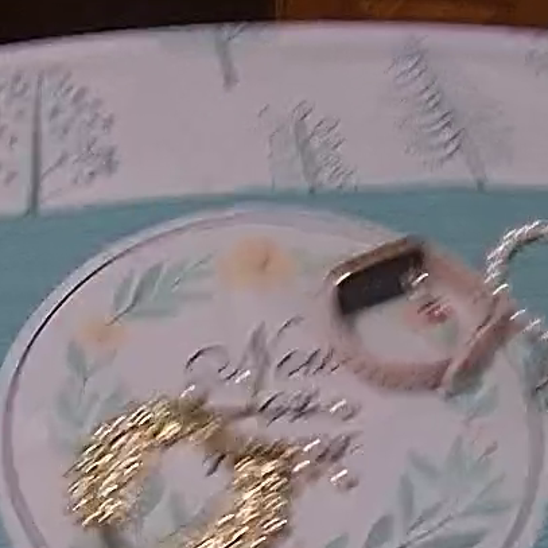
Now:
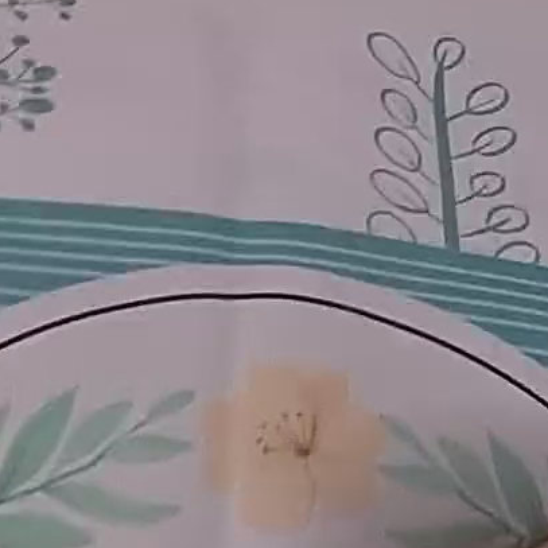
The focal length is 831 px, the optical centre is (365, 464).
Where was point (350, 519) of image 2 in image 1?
[287, 286]
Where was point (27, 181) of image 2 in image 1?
[116, 195]
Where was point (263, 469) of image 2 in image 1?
[246, 276]
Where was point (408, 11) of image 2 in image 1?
[279, 95]
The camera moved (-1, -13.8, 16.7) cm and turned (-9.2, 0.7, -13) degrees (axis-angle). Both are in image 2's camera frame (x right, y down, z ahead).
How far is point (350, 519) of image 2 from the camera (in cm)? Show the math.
Match in image 1: (287, 286)
Lens distortion: small
With the camera's turn undone = (287, 286) rotated by (9.2, -0.7, 13) degrees = (332, 126)
Parallax in y = 126 − 519 = -393 px
Pixels from centre = 126 − 464 = -338 px
Depth = (focal length × move down − pixels from centre × move ahead) / parallax = (831 × (-13.8) − (-338) × 16.7) / (-393) = (-11467.8 − (-5644.6)) / (-393) = -5823.2 / (-393) = 14.8 cm
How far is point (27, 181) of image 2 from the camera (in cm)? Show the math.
Match in image 1: (116, 195)
Lens distortion: too large to triangulate
Estimated depth ≈ 15.5 cm
